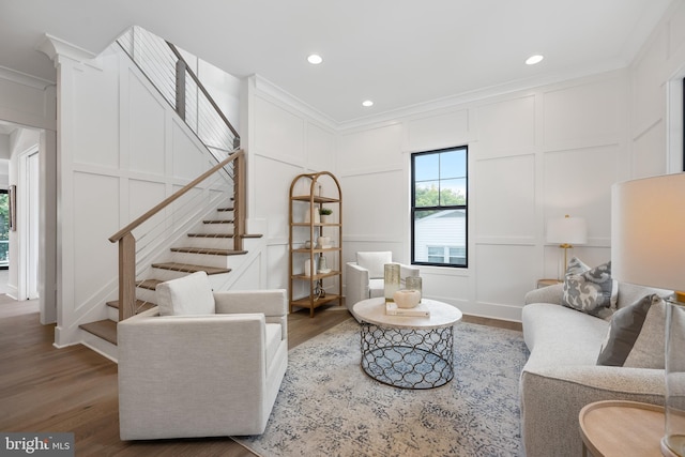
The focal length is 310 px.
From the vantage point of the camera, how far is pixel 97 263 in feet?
10.2

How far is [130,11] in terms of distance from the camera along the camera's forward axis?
7.86ft

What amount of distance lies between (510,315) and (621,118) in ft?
7.67

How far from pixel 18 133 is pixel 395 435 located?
6.51 meters

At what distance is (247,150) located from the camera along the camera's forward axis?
138 inches

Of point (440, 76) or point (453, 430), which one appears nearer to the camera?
point (453, 430)

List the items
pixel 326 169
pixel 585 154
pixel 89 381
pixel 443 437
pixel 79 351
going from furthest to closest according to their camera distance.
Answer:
pixel 326 169
pixel 585 154
pixel 79 351
pixel 89 381
pixel 443 437

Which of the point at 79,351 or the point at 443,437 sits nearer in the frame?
the point at 443,437

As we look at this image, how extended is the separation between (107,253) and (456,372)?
3.49m

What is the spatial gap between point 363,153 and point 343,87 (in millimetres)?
1243

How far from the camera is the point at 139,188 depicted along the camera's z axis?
11.4 ft

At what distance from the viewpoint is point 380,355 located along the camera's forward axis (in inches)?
104

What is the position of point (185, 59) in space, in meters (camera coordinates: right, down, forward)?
(-2.54, -2.74, 5.01)

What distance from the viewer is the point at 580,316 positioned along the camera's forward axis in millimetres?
2324

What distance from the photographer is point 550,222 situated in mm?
3115

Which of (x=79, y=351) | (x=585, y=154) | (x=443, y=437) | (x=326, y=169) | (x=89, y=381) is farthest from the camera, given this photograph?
(x=326, y=169)

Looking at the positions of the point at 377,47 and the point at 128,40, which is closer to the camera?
the point at 377,47

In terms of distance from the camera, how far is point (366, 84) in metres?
3.61

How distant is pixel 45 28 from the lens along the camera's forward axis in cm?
258

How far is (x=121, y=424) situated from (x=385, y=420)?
1376mm

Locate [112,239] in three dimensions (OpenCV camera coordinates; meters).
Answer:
(-1.64, 0.08, 2.20)

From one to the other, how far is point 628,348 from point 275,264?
3302 mm

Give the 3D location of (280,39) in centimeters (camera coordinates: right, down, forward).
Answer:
(-55, -170, 278)
